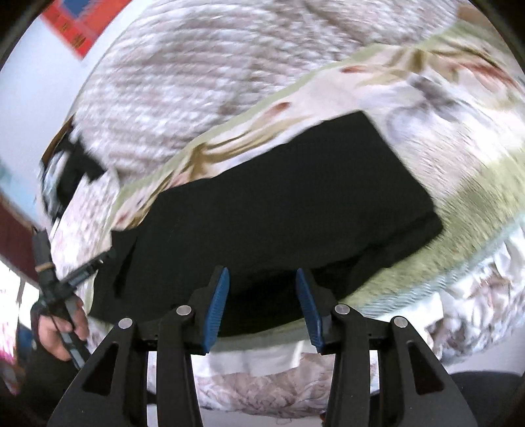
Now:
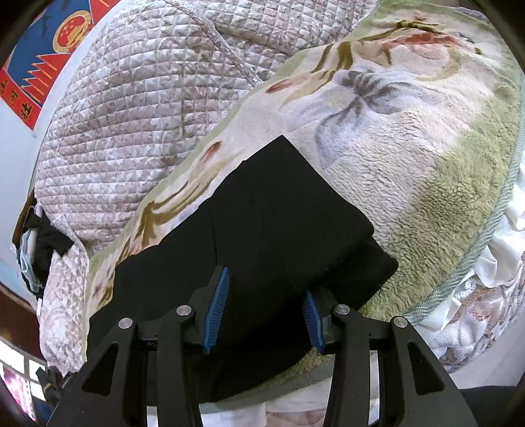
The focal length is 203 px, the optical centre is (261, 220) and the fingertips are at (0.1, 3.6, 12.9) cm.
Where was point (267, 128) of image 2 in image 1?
[340, 102]
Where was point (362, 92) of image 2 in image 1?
[430, 97]
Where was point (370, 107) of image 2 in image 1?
[435, 111]
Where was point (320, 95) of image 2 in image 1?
[392, 88]
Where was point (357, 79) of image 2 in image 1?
[427, 86]
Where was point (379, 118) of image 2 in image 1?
[442, 122]
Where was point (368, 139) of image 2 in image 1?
[432, 134]
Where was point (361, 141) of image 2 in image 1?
[426, 134]
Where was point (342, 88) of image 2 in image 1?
[413, 89]
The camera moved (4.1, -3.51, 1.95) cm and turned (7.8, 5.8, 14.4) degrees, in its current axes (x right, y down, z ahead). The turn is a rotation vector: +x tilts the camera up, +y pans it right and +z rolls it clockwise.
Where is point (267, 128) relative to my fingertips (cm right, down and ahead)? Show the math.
Same point in image 1: (340, 102)
Lens distortion: too large to triangulate
Depth by eye: about 26.8 cm
Right of the camera: about 1.0 cm
Down from the camera: about -13.2 cm
From the fingertips = (right, down, depth) - fingertips = (1.0, -13.2, 26.8) - (0.1, 3.6, 12.9) = (0.9, -16.8, 13.9) cm
Would the fingertips close on that exact spot? no
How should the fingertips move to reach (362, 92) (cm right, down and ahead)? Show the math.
Same point in image 1: (430, 97)
Lens distortion: too large to triangulate
Depth by eye: about 17.4 cm
Right of the camera: about 11.5 cm
Down from the camera: about -14.5 cm
From the fingertips = (right, down, depth) - fingertips = (11.5, -14.5, 17.4) - (0.1, 3.6, 12.9) = (11.4, -18.1, 4.5) cm
Would the fingertips close on that exact spot? no
